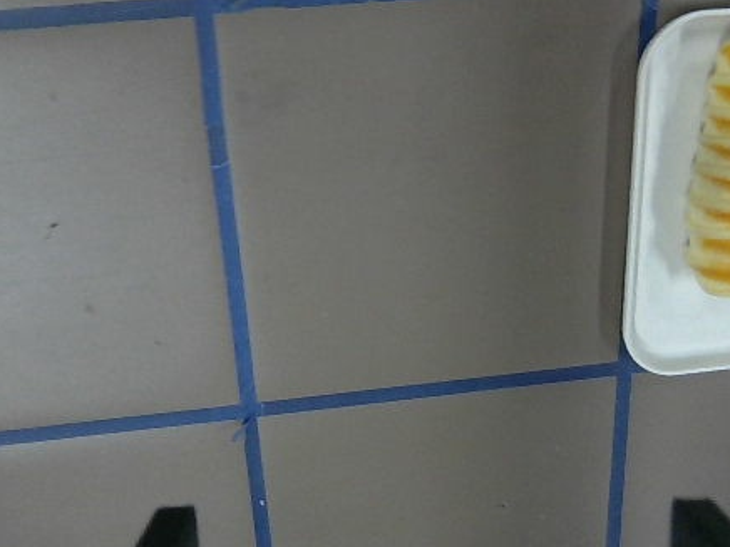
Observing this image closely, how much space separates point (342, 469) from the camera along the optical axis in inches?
19.94

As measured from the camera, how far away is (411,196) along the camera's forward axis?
0.442 m

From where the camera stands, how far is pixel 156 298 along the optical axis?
450 millimetres

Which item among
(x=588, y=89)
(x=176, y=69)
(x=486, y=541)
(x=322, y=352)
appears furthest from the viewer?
(x=486, y=541)

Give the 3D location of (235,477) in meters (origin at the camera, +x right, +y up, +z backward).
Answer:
(-0.082, -0.129, -0.501)

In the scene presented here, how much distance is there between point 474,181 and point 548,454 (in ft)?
0.645

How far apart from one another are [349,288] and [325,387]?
6.7cm

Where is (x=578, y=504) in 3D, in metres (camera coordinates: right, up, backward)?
(0.145, -0.157, -0.536)

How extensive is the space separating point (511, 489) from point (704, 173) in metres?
0.240

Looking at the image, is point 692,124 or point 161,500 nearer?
point 692,124

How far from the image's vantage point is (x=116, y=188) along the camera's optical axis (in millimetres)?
423

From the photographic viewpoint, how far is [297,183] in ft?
1.417

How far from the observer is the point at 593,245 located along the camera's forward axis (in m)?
0.465

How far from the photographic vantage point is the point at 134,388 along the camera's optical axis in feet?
1.542

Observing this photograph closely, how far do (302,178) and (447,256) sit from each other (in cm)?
9.8

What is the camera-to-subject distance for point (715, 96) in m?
0.417

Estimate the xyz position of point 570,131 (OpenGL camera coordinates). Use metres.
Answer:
(0.116, 0.081, -0.437)

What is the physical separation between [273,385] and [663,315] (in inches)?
9.66

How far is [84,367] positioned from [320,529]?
187mm

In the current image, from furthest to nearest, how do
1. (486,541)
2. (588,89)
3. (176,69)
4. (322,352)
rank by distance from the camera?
(486,541) > (322,352) > (588,89) > (176,69)

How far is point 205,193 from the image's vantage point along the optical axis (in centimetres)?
42.9

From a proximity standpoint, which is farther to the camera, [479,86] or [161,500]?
[161,500]
